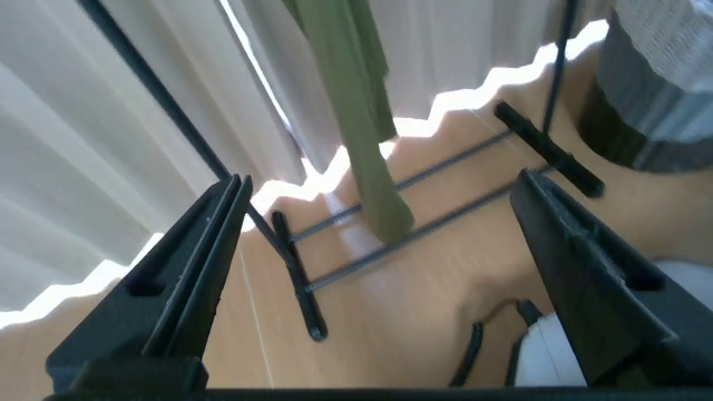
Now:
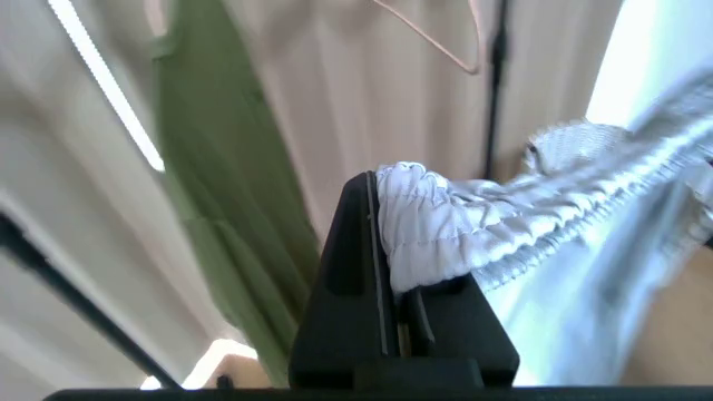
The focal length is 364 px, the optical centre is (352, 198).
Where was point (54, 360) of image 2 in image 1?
[114, 170]
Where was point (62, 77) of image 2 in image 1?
out of view
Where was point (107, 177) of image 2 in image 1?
out of view
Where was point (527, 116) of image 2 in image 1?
out of view
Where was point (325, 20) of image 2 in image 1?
out of view
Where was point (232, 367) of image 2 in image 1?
[285, 202]
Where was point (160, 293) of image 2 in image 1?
[205, 103]
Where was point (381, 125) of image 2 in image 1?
out of view
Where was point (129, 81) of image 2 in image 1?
out of view
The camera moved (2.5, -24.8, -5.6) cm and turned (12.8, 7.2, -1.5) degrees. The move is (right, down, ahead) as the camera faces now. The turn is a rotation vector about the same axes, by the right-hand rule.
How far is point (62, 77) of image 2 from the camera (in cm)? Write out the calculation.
Same point in image 1: out of view, so can't triangulate
Estimated depth ~ 50.4 cm
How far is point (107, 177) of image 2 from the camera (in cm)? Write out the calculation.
Same point in image 1: out of view, so can't triangulate
Estimated depth ~ 60.3 cm
